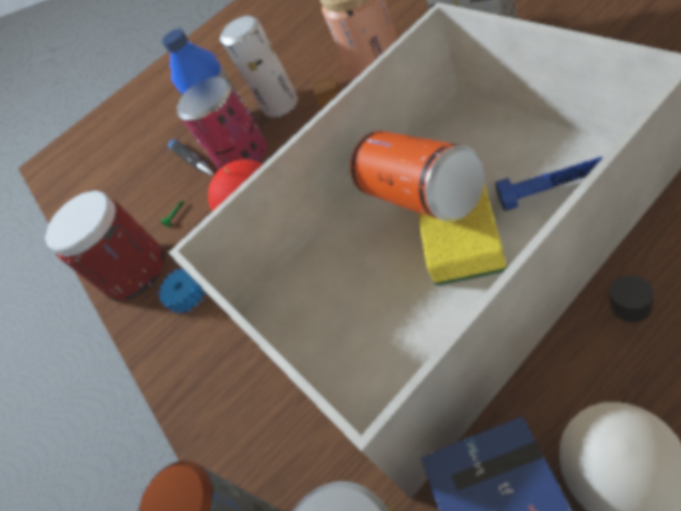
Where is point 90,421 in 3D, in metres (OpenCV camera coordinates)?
(-0.615, 0.406, 1.404)

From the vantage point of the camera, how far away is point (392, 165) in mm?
498

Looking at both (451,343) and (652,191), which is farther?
(652,191)

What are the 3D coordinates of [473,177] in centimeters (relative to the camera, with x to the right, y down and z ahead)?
(11.3, -6.8, 48.3)

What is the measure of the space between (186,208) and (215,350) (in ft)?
0.742

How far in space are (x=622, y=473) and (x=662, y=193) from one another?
0.275 metres

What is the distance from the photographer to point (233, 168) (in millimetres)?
616

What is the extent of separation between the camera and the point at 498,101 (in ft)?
2.077

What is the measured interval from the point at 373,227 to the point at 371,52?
240 millimetres

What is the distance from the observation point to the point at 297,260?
609 millimetres

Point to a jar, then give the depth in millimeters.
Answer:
(106,246), 596 millimeters

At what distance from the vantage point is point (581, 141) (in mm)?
568

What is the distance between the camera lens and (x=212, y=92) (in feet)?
2.157

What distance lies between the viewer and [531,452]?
36.3cm

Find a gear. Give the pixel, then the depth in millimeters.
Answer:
(181,291), 619 millimeters

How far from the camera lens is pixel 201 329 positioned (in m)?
0.604

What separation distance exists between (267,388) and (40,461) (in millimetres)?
1140
